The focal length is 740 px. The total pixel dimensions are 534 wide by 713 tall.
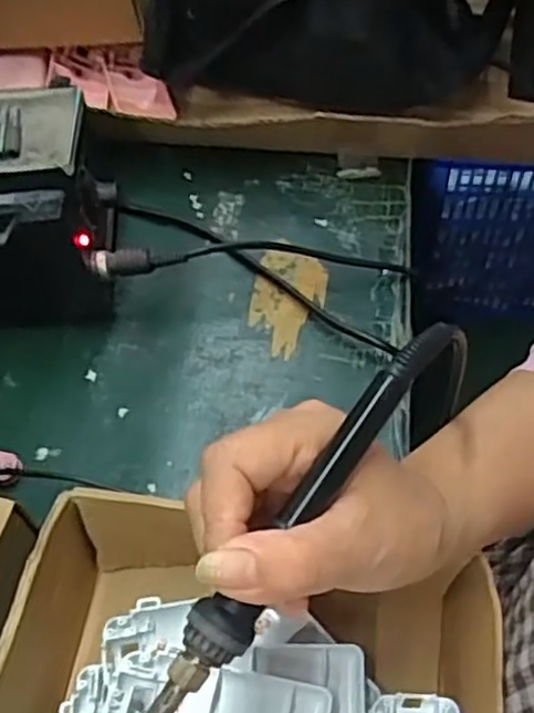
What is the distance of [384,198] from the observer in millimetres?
574

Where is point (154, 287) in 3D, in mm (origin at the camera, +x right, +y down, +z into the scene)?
(-75, -45, 529)

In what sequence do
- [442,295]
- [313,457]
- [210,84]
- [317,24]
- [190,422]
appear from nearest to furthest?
[313,457]
[190,422]
[317,24]
[210,84]
[442,295]

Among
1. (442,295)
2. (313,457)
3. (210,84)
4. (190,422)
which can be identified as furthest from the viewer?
(442,295)

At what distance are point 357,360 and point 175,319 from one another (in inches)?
5.00

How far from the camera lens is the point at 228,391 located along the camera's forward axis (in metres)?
0.476

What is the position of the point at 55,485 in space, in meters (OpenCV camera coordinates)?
(-0.118, 0.075, 0.430)

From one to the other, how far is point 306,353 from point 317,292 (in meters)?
0.052

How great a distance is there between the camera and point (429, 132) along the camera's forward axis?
0.548 metres

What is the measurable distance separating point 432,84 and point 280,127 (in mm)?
130

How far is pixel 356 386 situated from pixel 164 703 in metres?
0.268

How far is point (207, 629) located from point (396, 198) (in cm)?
40.9

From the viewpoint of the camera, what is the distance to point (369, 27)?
0.568m

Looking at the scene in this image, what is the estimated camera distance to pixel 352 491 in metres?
0.264

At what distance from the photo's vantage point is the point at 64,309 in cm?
51.6

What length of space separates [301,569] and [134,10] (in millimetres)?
484

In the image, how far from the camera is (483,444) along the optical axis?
33.1 centimetres

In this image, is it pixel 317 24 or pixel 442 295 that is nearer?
pixel 317 24

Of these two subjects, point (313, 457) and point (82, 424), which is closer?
point (313, 457)

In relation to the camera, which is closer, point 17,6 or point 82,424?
point 82,424

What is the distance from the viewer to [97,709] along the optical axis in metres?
0.354

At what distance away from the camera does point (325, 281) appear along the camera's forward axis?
52.7 centimetres

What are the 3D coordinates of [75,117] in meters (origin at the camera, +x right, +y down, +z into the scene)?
(-0.111, -0.139, 0.475)
